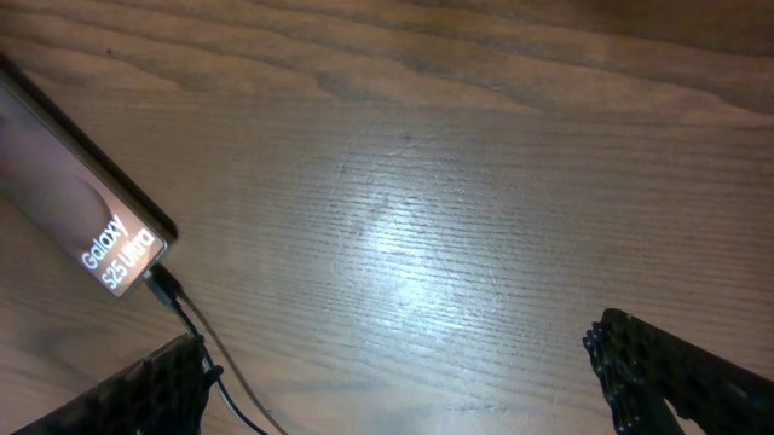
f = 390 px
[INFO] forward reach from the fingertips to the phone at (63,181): 157mm
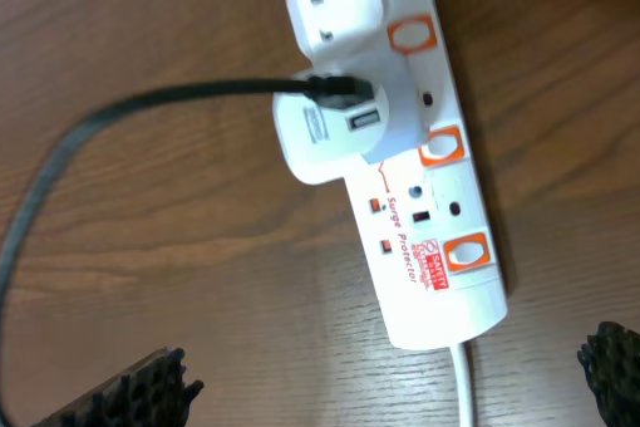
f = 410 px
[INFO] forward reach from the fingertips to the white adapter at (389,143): 98mm
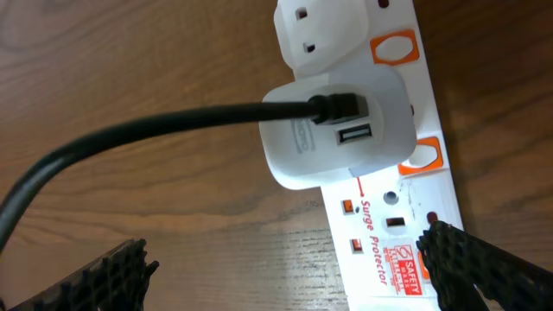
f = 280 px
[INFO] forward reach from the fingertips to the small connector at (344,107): 13mm
